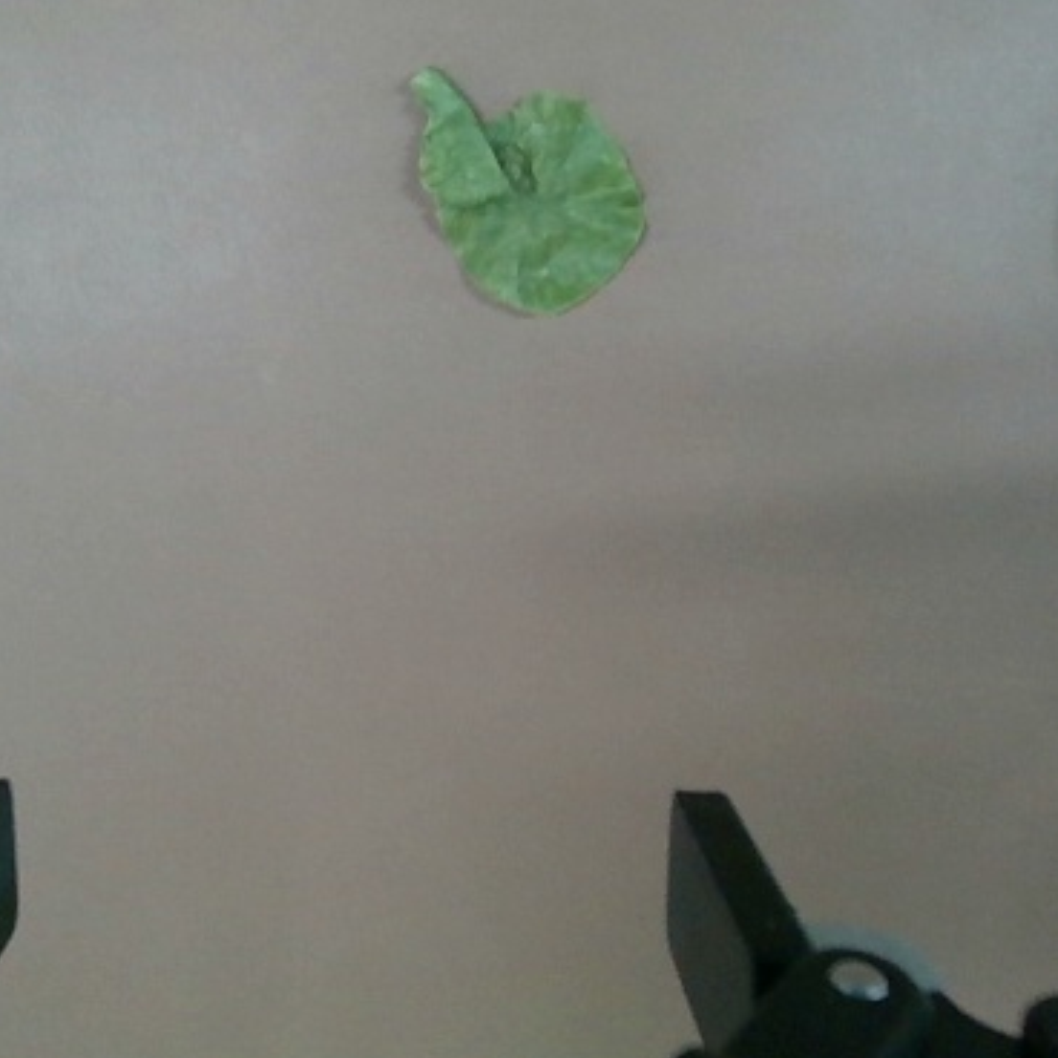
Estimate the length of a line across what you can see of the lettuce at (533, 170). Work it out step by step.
True size ≈ 10.3 cm
Endpoints: (434, 220), (609, 133)
Size in the image = √((609 - 434)² + (220 - 133)²) = 195 px
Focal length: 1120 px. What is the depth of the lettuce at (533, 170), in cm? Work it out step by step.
Distance = focal length × true size / size in the image = 1120 × 10.3 / 195 = 59.2 cm
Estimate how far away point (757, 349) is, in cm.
60.7
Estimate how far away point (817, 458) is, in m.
0.61
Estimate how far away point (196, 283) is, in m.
0.61
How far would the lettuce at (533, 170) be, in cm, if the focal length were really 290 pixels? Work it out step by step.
Distance = focal length × true size / size in the image = 290 × 10.3 / 195 = 15.3 cm
